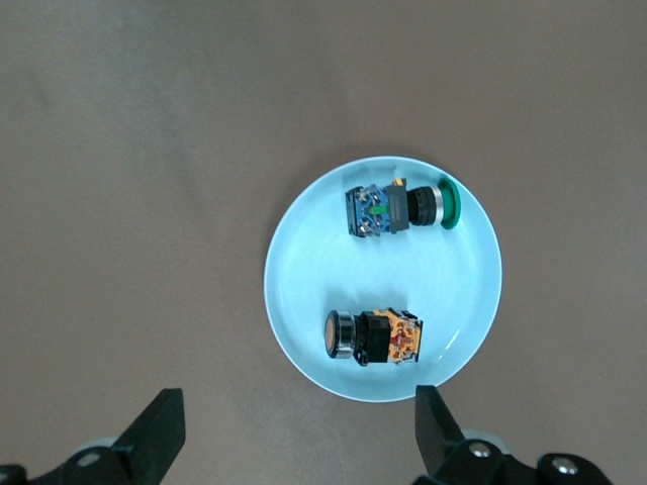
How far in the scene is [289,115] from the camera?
287 millimetres

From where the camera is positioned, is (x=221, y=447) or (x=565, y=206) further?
(x=565, y=206)

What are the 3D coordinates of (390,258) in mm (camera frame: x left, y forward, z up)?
(-50, 306, -9)

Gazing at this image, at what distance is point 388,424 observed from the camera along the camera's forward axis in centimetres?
32.0

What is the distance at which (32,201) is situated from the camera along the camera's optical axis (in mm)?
262

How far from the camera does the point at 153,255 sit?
0.912 feet

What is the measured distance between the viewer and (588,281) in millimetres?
342

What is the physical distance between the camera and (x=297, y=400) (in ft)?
1.002

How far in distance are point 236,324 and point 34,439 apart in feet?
0.523

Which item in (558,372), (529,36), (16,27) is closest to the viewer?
(16,27)

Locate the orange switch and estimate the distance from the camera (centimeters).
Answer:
(372,336), 27.8 centimeters

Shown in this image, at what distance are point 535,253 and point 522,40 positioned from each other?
0.174 meters

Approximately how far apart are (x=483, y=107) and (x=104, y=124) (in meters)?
0.283

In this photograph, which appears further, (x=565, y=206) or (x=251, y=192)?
(x=565, y=206)

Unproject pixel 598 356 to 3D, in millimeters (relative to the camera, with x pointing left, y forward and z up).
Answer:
(-245, 350, -99)

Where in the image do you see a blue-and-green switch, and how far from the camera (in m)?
(399, 206), 0.274 m

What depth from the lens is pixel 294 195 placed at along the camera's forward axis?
292 millimetres

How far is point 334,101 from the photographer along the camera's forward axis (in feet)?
0.957

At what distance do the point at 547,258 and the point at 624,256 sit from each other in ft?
0.254
